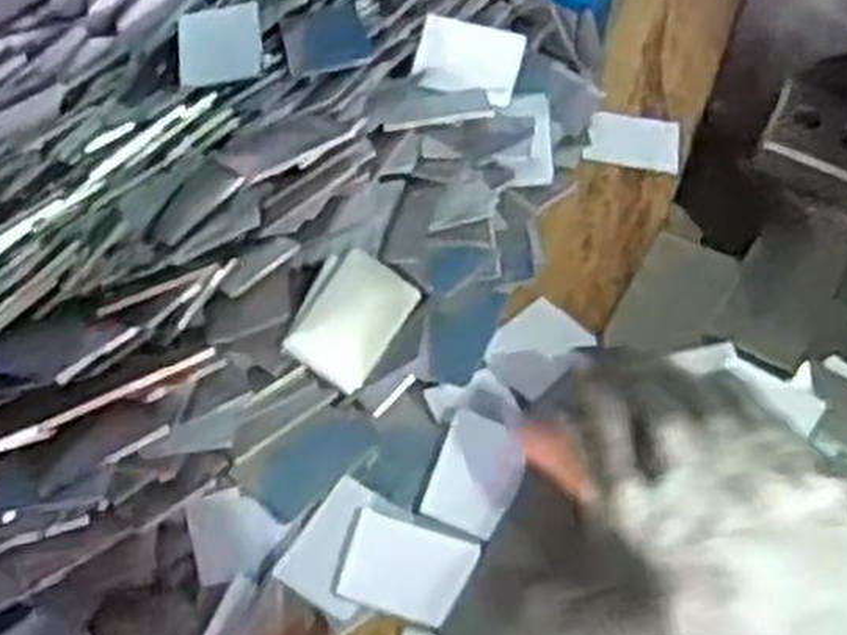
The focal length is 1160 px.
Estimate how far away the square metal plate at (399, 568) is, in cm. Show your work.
Edge pixels: (346, 548), (464, 587)
True span ≈ 4.6 cm
Span in pixels = √((464 − 346)² + (587 − 548)²) = 124 px
Depth = focal length × true span ÷ span in pixels = 1160 × 4.6 ÷ 124 = 43.0 cm
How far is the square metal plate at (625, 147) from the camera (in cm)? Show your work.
Edge pixels: (588, 134), (681, 152)
True span ≈ 4.8 cm
Span in pixels = √((681 − 588)² + (152 − 134)²) = 95 px
Depth = focal length × true span ÷ span in pixels = 1160 × 4.8 ÷ 95 = 58.6 cm
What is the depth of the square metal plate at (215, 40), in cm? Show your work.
Edge pixels: (177, 46), (263, 46)
True span ≈ 3.7 cm
Span in pixels = 263 − 177 = 86 px
Depth = focal length × true span ÷ span in pixels = 1160 × 3.7 ÷ 86 = 49.9 cm
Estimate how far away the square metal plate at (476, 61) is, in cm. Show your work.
Edge pixels: (417, 45), (520, 73)
True span ≈ 4.9 cm
Span in pixels = √((520 − 417)² + (73 − 45)²) = 107 px
Depth = focal length × true span ÷ span in pixels = 1160 × 4.9 ÷ 107 = 53.1 cm
